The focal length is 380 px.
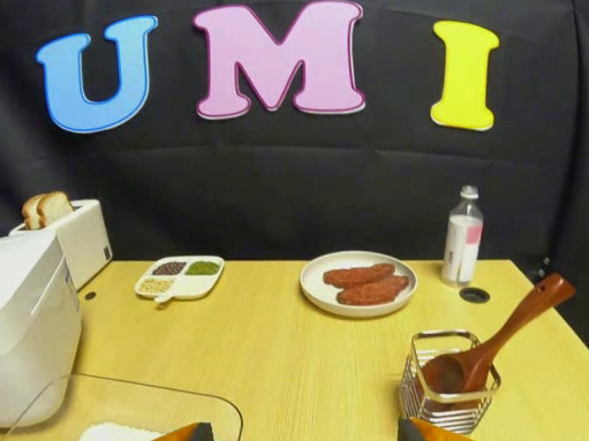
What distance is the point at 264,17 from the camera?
69.3 cm

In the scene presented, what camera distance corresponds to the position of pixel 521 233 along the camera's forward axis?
2.850ft

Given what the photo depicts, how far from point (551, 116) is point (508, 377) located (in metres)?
0.785

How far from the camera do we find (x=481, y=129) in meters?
0.787

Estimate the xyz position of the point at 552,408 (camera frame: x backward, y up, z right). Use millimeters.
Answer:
(-300, -237, 306)

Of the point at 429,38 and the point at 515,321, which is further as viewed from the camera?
the point at 429,38

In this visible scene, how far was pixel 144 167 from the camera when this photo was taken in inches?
31.39

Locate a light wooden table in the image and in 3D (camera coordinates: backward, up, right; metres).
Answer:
[311,397], at (-0.378, -0.229, 0.019)

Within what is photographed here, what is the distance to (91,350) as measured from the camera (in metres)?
0.467

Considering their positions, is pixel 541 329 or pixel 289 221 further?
pixel 289 221

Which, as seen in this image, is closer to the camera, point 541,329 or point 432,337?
point 432,337

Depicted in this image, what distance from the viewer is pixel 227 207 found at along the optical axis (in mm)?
838

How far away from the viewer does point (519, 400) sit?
0.327 meters

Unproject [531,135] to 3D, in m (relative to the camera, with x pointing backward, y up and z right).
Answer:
(-0.785, 0.271, 0.599)

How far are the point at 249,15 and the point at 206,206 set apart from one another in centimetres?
50.8

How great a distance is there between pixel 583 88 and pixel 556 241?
20.20 inches

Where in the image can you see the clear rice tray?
(115, 432)

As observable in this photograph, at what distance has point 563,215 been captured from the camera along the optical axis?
835mm

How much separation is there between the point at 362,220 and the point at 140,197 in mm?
527

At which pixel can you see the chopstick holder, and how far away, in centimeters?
[447,388], 29.0 centimeters
